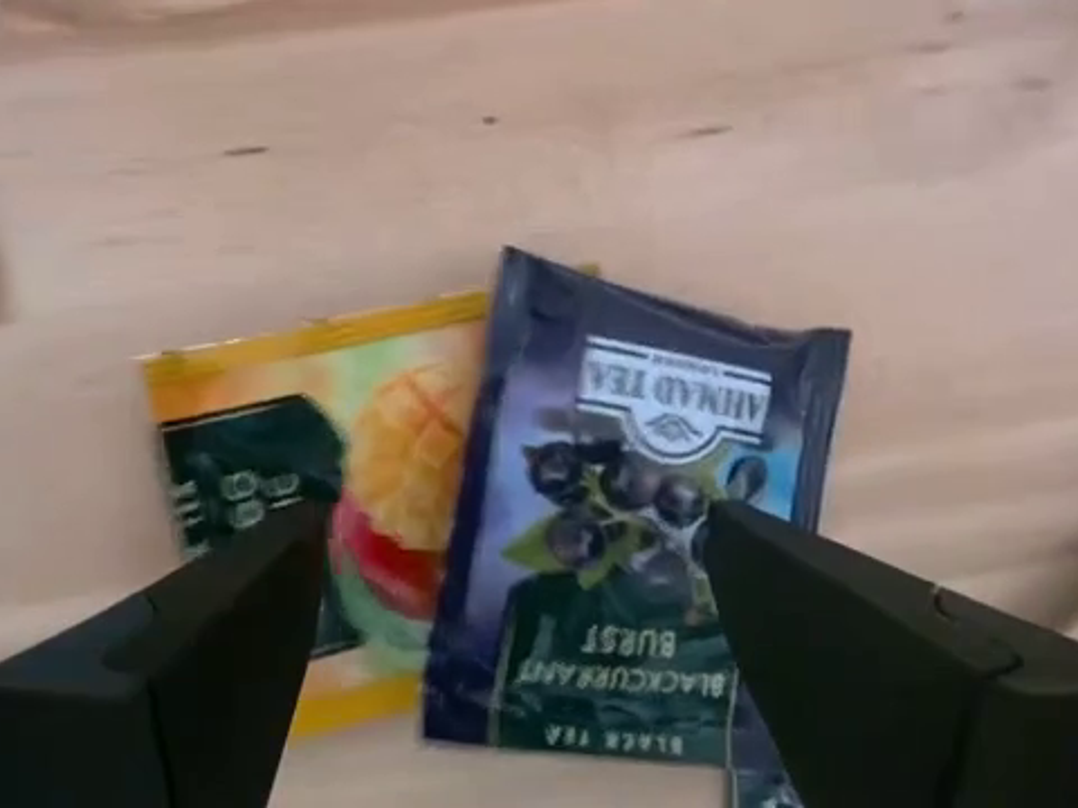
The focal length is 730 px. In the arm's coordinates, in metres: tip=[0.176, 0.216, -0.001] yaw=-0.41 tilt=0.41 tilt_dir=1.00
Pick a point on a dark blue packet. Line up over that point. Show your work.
Dark blue packet: at (656, 407)
Spot straight below the gripper: (515, 532)
Gap right in the picture: about 0.023 m
Gap up in the picture: about 0.020 m
Picture right, in the arm's axes = (cos(yaw), sin(yaw)) = (cos(-0.41), sin(-0.41)) = (0.917, -0.399)
Picture up, in the arm's axes = (-sin(yaw), cos(yaw)) = (0.399, 0.917)
Move = gap right * picture right + gap up * picture up = 0.023 * (0.917, -0.399) + 0.020 * (0.399, 0.917) = (0.029, 0.009) m
New position = tip + move = (0.176, 0.216) + (0.029, 0.009) = (0.205, 0.225) m
Distance to move = sqrt(0.029^2 + 0.009^2) = 0.030 m
Lined up before moving (within 0.02 m)? 0.030 >= 0.02, so no
